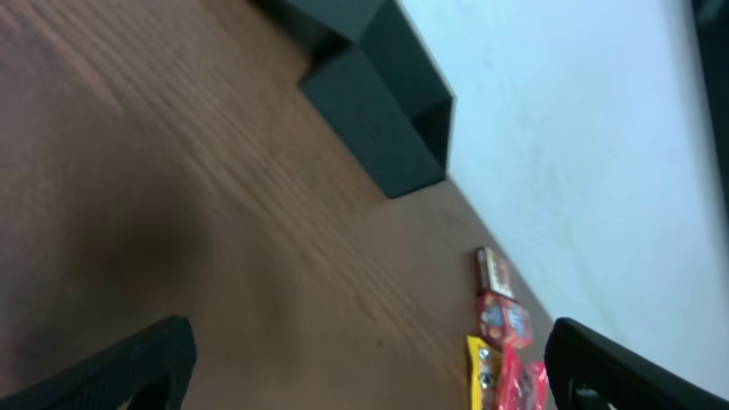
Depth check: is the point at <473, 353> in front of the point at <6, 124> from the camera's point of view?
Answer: nope
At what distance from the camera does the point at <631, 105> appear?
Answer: about 54.3 centimetres
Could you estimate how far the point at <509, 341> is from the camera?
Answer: about 56.0 centimetres
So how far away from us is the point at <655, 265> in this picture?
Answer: about 76.9 centimetres
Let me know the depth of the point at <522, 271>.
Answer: about 86.0 centimetres
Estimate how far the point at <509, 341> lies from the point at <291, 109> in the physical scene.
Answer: about 46.2 centimetres
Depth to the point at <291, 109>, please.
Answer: about 36.4 centimetres
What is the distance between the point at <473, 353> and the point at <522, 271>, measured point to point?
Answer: about 42.2 centimetres
